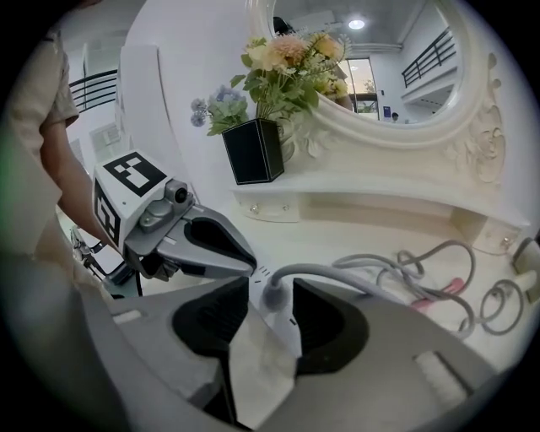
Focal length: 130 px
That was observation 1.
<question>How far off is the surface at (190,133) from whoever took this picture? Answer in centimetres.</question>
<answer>The camera is 52 cm from the surface at (190,133).</answer>
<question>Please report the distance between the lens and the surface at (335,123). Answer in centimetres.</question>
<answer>Its depth is about 21 cm.</answer>
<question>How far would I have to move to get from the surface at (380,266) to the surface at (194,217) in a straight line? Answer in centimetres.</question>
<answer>Straight line: 25 cm.</answer>
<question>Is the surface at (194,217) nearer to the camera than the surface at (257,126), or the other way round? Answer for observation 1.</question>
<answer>The surface at (194,217) is closest.</answer>
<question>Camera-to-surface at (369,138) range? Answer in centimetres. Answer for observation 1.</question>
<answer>Estimated at 19 cm.</answer>
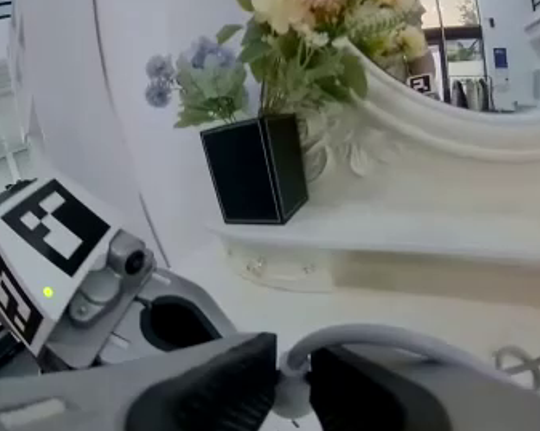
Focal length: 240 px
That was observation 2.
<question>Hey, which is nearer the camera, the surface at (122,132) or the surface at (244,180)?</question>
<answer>The surface at (244,180) is closer to the camera.</answer>
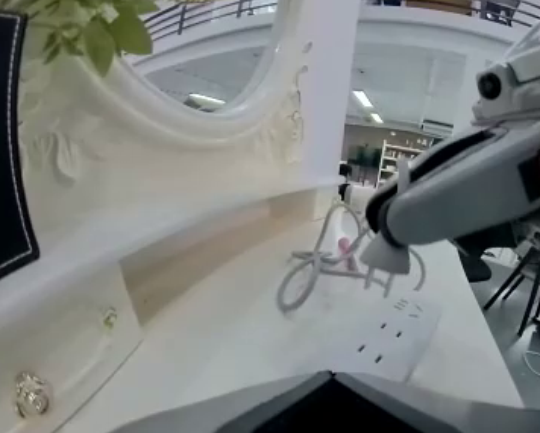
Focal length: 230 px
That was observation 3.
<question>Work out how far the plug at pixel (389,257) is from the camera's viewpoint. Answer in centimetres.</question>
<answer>Maybe 10 cm.</answer>
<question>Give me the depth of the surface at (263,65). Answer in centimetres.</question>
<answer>Looks like 48 cm.</answer>
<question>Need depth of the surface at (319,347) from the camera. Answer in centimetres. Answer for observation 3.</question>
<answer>I'd say 15 cm.</answer>
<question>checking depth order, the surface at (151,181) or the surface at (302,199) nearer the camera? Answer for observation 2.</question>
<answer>The surface at (302,199), it seems.</answer>
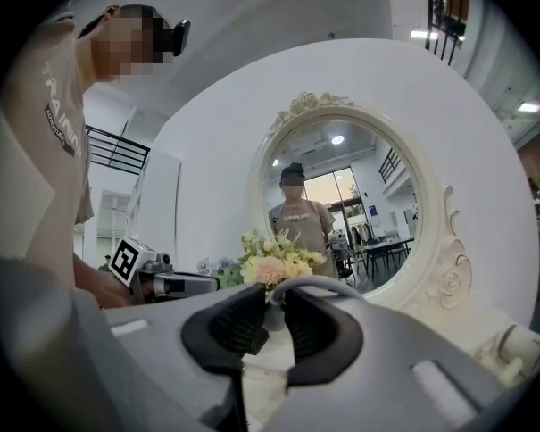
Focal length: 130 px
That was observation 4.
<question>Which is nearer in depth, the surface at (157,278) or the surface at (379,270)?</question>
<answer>Going with the surface at (157,278).</answer>
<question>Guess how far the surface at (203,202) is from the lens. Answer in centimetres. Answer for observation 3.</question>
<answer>Looks like 23 cm.</answer>
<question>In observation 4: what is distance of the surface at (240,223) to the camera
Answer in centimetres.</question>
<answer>The surface at (240,223) sits about 52 cm away.</answer>
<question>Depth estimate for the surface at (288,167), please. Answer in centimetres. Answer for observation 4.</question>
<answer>Somewhere near 45 cm.</answer>
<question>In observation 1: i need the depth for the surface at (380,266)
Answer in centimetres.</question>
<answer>About 13 cm.</answer>
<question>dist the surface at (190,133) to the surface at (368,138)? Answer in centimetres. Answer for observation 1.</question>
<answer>74 cm</answer>
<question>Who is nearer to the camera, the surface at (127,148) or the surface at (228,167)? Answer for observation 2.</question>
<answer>The surface at (228,167) is closest.</answer>
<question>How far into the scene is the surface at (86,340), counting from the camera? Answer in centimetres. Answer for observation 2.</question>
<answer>Estimated at 12 cm.</answer>
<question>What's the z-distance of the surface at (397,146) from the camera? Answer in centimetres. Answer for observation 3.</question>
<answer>Close to 434 cm.</answer>
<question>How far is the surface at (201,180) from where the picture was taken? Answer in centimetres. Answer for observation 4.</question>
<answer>Its depth is about 74 cm.</answer>
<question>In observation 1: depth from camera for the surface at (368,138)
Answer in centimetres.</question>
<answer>Somewhere near 19 cm.</answer>
